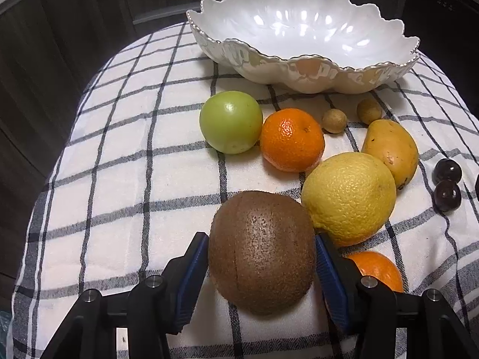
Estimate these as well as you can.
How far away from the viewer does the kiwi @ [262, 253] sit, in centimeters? 10
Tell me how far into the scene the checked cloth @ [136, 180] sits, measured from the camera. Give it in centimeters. 17
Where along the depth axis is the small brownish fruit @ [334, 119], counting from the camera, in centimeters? 19
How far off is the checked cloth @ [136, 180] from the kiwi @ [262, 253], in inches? 5
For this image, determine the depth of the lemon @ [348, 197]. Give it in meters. 0.11
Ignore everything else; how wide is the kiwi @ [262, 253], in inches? 2
